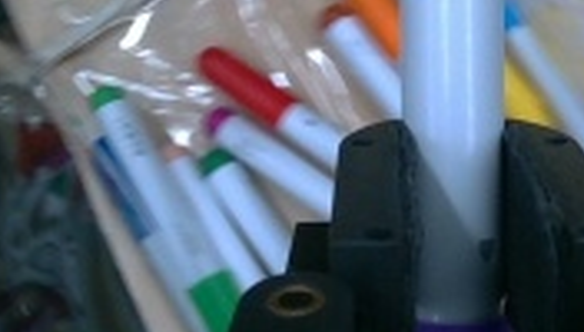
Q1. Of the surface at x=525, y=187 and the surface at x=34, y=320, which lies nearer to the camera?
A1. The surface at x=525, y=187.

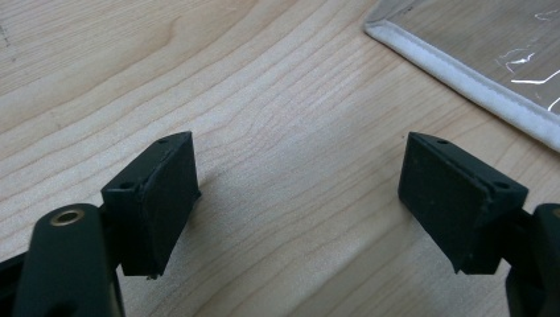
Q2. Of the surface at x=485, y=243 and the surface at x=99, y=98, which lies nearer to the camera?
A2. The surface at x=485, y=243.

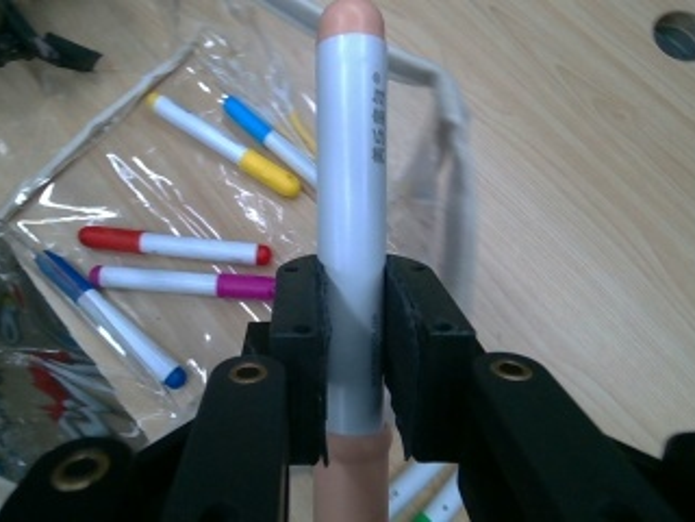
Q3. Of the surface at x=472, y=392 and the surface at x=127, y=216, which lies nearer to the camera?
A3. The surface at x=472, y=392.

